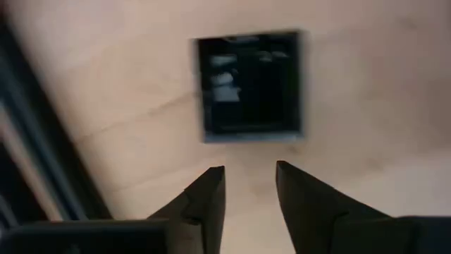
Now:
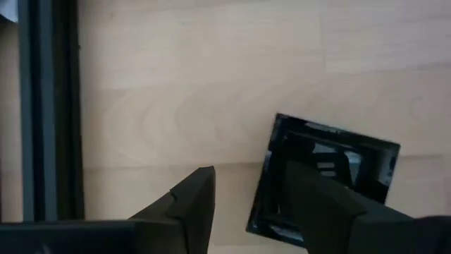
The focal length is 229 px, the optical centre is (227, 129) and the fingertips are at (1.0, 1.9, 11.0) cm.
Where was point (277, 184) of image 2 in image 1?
[214, 100]
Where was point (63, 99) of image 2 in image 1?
[31, 90]
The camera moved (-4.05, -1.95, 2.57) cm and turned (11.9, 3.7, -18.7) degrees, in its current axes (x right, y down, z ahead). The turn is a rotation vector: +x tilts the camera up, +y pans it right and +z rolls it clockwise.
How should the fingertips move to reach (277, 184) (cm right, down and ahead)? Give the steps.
Same point in image 1: (214, 100)
Lens distortion: small
With the camera's turn undone = (214, 100) rotated by (-11.9, -3.7, 18.7) degrees = (202, 142)
Parallax in x = 202 - 277 = -75 px
Pixels from centre = 202 - 227 = -25 px
Depth = (focal length * move right - pixels from centre * move ahead) / parallax = (229 * (-4.05) - (-25) * 2.57) / (-75) = (-927.45 - (-64.25)) / (-75) = -863.2 / (-75) = 11.5 cm
Right of the camera = (x - centre x) * depth / focal length = (277 - 227) * 11.5 / 229 = 2.5 cm
Down from the camera = (y - centre y) * depth / focal length = (184 - 129) * 11.5 / 229 = 2.8 cm
Offset = (right, down, depth) - fingertips = (2.5, 2.8, 11.5) - (1.0, 1.9, 11.0) = (1.5, 0.9, 0.5) cm
Between the fingers? maybe
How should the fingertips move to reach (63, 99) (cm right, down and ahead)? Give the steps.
Same point in image 1: (31, 90)
Lens distortion: small
With the camera's turn undone = (31, 90) rotated by (-11.9, -3.7, 18.7) degrees = (29, 73)
Parallax in x = 29 - 63 = -34 px
Pixels from centre = 29 - 227 = -198 px
Depth = (focal length * move right - pixels from centre * move ahead) / parallax = (229 * (-4.05) - (-198) * 2.57) / (-34) = (-927.45 - (-508.86)) / (-34) = -418.59 / (-34) = 12.3 cm
Right of the camera = (x - centre x) * depth / focal length = (63 - 227) * 12.3 / 229 = -8.8 cm
Down from the camera = (y - centre y) * depth / focal length = (99 - 129) * 12.3 / 229 = -1.6 cm
Offset = (right, down, depth) - fingertips = (-8.8, -1.6, 12.3) - (1.0, 1.9, 11.0) = (-9.8, -3.5, 1.3) cm
Between the fingers? no
